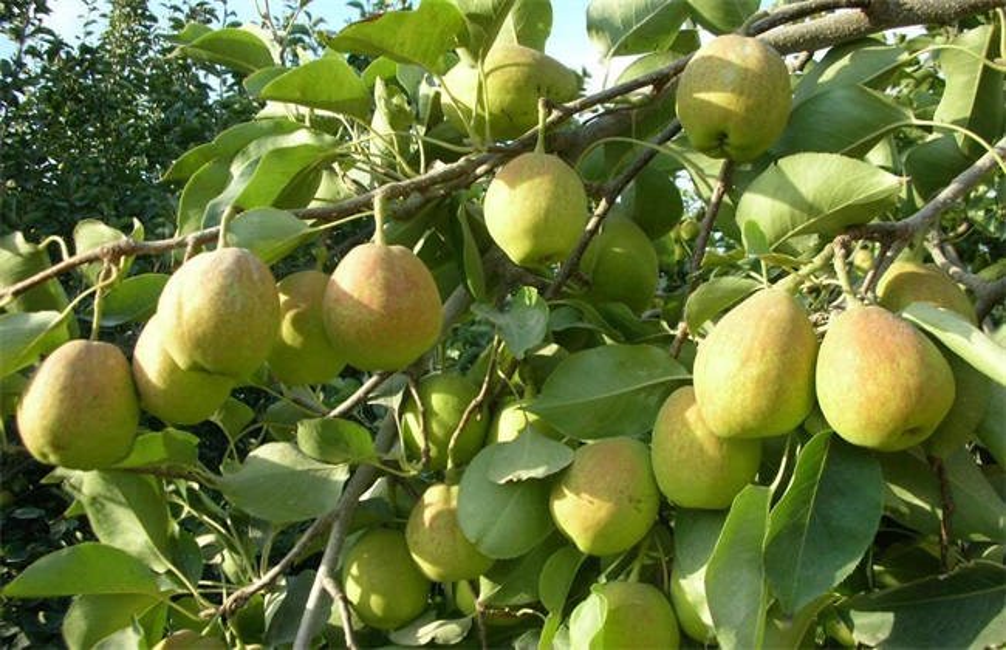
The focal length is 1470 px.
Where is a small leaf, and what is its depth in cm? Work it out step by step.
Position in the image: (284, 485)
Opposite edges: (218, 482), (341, 486)
Size in pixels = sqrt((341 - 218)**2 + (486 - 482)**2) = 123 px
Physical size ~ 7.2 cm
Distance = focal length * physical size / size in pixels = 1470 * 7.2 / 123 = 86.0 cm
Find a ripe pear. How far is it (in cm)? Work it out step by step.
Position in the image: (757, 367)
Opposite edges: (732, 437), (785, 291)
Size in pixels = sqrt((785 - 732)**2 + (437 - 291)**2) = 155 px
Physical size ~ 7.5 cm
Distance = focal length * physical size / size in pixels = 1470 * 7.5 / 155 = 71.1 cm
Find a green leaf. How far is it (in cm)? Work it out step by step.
Position in the image: (821, 519)
Opposite edges: (785, 612), (853, 446)
Size in pixels = sqrt((853 - 785)**2 + (612 - 446)**2) = 179 px
Physical size ~ 8.7 cm
Distance = focal length * physical size / size in pixels = 1470 * 8.7 / 179 = 71.4 cm
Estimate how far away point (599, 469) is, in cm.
80.1
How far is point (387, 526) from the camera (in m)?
0.966
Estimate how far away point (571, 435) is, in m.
0.835
